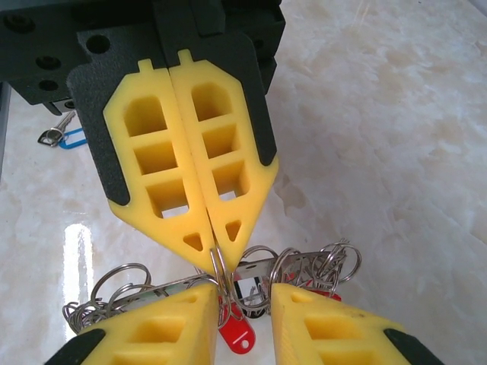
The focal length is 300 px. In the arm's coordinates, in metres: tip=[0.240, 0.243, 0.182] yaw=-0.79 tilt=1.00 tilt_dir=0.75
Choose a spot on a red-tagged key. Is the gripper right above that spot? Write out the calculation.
Red-tagged key: at (240, 334)
Where the gripper would land: (232, 339)
Error right in the picture ~ 0.006 m
Error up in the picture ~ 0.003 m
Picture right, in the arm's axes = (cos(yaw), sin(yaw)) = (cos(-0.79), sin(-0.79)) = (0.704, -0.710)
Picture up, in the arm's axes = (-sin(yaw), cos(yaw)) = (0.710, 0.704)
Move = error right * picture right + error up * picture up = 0.006 * (0.704, -0.710) + 0.003 * (0.710, 0.704) = (0.006, -0.002) m
Goal = tip + move = (0.240, 0.243) + (0.006, -0.002) = (0.246, 0.241) m
Distance to move = sqrt(0.006**2 + (-0.002)**2) = 0.006 m
Lined up (within 0.02 m)? 0.006 < 0.02, so yes
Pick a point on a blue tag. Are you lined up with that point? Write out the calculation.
Blue tag: at (67, 137)
Where the gripper would land: (232, 339)
Error right in the picture ~ -0.183 m
Error up in the picture ~ 0.194 m
Picture right, in the arm's axes = (cos(yaw), sin(yaw)) = (cos(-0.79), sin(-0.79)) = (0.704, -0.710)
Picture up, in the arm's axes = (-sin(yaw), cos(yaw)) = (0.710, 0.704)
Move = error right * picture right + error up * picture up = -0.183 * (0.704, -0.710) + 0.194 * (0.710, 0.704) = (0.009, 0.267) m
Goal = tip + move = (0.240, 0.243) + (0.009, 0.267) = (0.249, 0.510) m
Distance to move = sqrt(0.009**2 + 0.267**2) = 0.267 m
Lined up (within 0.02 m)? 0.267 >= 0.02, so no
